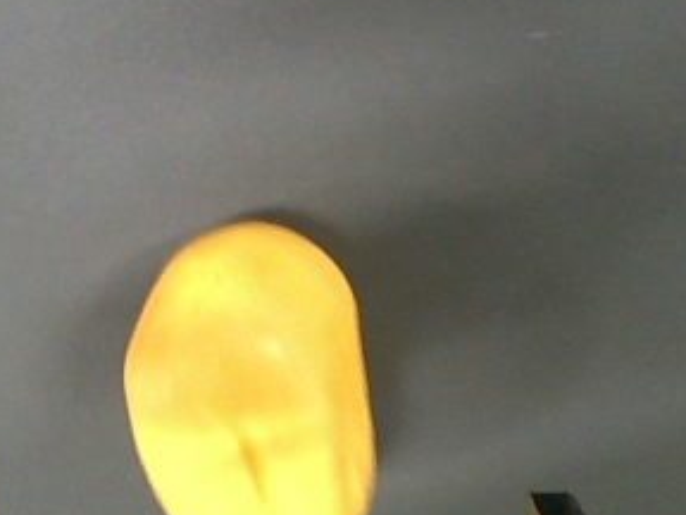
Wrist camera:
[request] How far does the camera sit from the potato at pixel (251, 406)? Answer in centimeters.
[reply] 20.9 cm
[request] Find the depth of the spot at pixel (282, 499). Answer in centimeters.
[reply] 21.5 cm
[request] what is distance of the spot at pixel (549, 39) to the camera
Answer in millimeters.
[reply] 227 mm
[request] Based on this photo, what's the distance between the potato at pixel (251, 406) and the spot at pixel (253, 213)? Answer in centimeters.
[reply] 5.5 cm
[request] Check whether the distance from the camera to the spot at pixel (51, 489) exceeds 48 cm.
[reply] no
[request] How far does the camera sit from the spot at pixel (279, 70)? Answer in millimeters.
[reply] 226 mm
